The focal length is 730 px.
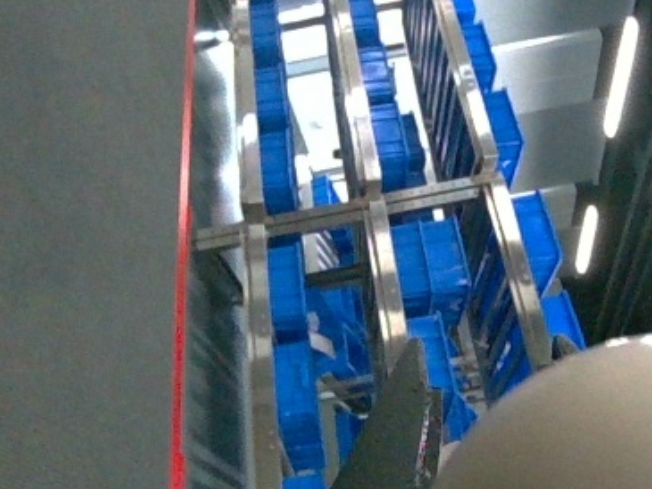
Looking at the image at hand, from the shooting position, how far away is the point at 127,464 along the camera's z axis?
528 mm

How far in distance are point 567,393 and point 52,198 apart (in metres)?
0.47

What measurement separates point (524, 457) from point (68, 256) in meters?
0.47

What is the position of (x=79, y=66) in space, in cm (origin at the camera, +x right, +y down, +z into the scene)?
(-18.9, -13.9, 57.5)

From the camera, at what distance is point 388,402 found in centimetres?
9.9

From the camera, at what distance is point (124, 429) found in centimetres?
53.5

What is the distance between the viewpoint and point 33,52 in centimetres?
50.6

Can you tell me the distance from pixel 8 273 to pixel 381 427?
1.252ft

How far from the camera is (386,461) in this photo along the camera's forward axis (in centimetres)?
8.9

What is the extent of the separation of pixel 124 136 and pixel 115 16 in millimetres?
122

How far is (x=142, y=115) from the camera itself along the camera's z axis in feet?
2.29

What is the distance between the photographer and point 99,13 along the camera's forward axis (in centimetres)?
63.7

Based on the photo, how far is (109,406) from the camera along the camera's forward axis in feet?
1.71

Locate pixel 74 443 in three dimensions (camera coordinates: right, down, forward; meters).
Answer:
(-0.151, 0.120, 0.465)

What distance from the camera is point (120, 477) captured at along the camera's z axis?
0.52 metres

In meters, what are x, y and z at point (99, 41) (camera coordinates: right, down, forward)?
(-0.190, -0.173, 0.625)
